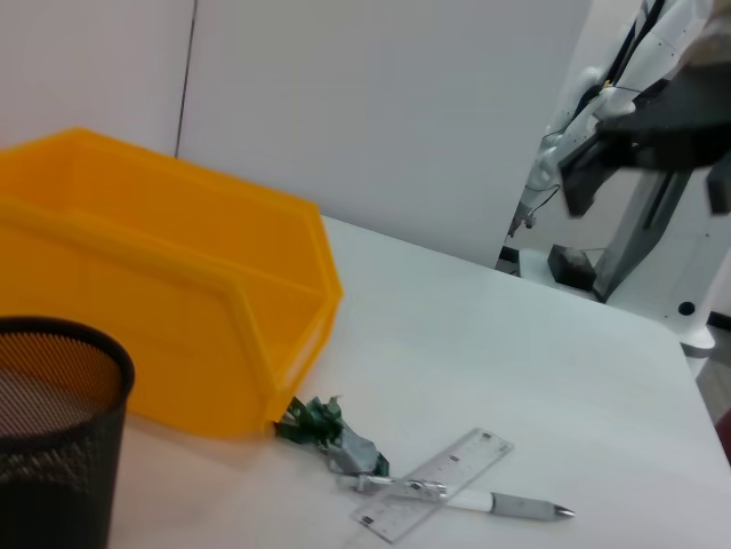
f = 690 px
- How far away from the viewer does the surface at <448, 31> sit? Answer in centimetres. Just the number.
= 71.5
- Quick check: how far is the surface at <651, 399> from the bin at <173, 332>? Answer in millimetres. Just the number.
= 418
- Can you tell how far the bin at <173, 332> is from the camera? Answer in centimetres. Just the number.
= 38.0
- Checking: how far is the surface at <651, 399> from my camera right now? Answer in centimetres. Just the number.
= 59.6
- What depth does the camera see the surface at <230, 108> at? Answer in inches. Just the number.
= 31.8
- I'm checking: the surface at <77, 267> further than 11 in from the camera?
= yes
